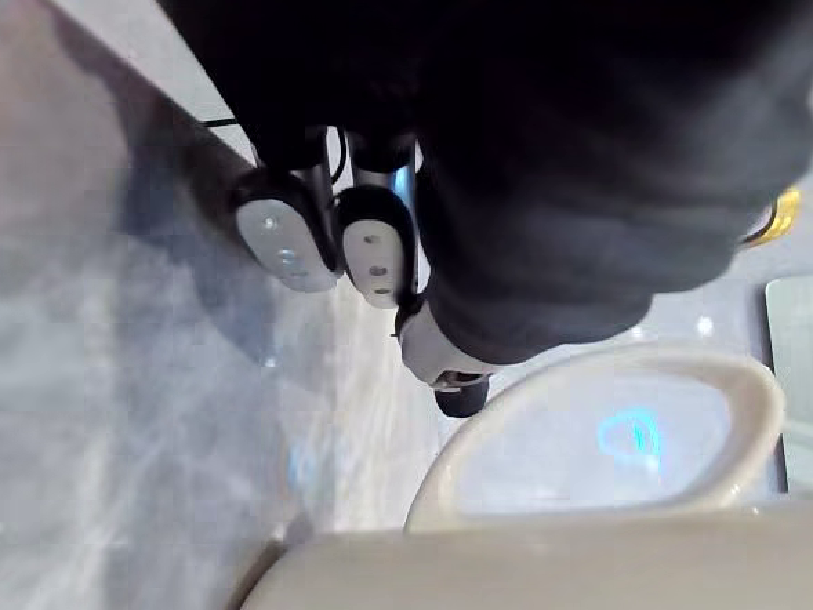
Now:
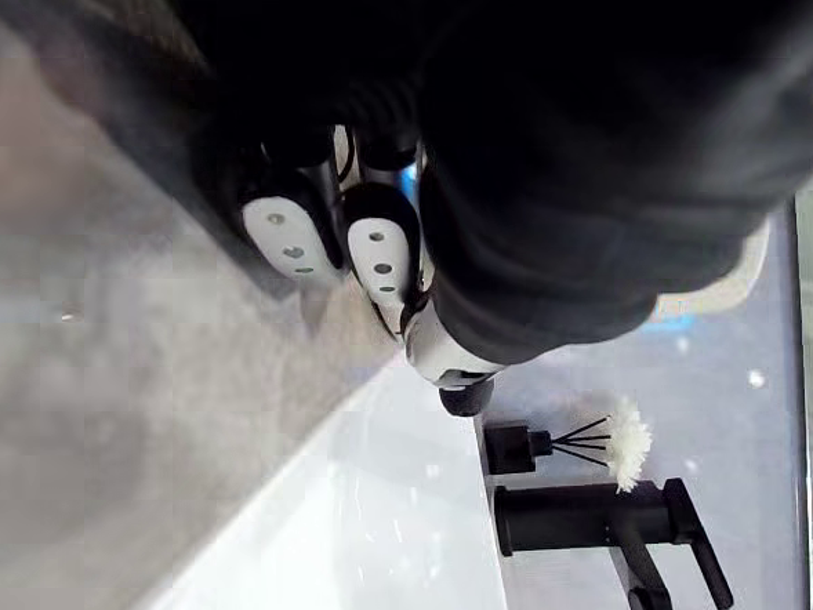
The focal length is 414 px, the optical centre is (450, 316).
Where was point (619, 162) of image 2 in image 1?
on the gripper
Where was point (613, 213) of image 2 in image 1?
on the gripper
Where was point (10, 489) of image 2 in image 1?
out of view
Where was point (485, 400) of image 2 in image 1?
on the gripper
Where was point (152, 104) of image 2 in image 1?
moved
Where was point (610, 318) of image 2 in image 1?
on the gripper
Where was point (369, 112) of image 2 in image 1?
on the gripper
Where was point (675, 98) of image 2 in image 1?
on the gripper
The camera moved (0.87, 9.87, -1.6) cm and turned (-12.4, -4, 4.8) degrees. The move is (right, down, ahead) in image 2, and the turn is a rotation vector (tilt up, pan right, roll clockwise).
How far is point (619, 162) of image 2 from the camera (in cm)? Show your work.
Match in image 1: it moves with the camera, so can't triangulate
Depth ≈ 4.6 cm
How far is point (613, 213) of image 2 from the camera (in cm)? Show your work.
Match in image 1: it moves with the camera, so can't triangulate
Depth ≈ 5.1 cm
